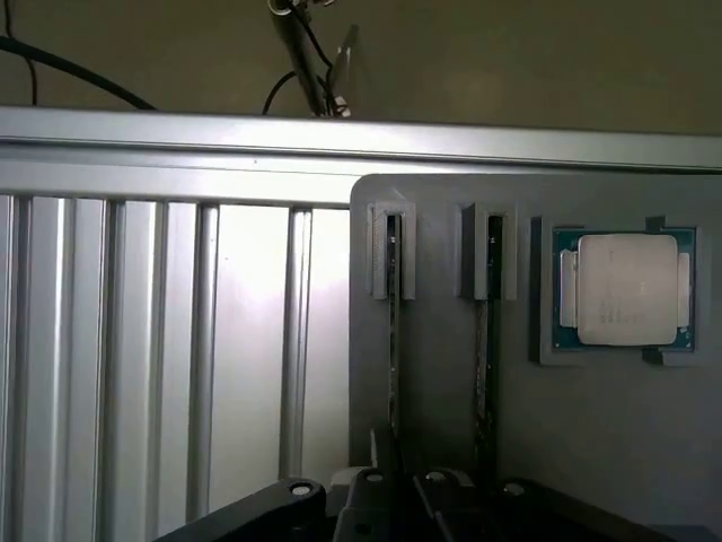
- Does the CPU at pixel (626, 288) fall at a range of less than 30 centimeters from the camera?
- yep
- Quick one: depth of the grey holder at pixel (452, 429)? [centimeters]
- 17.8 centimeters
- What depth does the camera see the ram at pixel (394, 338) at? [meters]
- 0.163 meters
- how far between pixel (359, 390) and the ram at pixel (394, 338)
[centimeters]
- 3.1 centimeters
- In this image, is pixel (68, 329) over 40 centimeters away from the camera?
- nope
